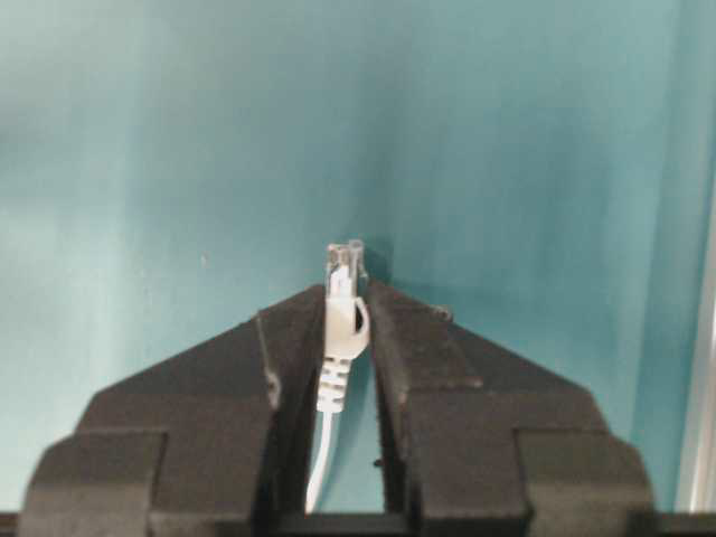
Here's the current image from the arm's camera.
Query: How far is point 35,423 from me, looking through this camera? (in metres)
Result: 0.179 m
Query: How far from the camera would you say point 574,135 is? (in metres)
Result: 0.163 m
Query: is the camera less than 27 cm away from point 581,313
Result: yes
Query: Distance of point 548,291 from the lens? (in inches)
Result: 6.5 in
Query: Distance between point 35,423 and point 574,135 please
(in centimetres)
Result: 14.6 cm
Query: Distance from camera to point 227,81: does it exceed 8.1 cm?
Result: yes
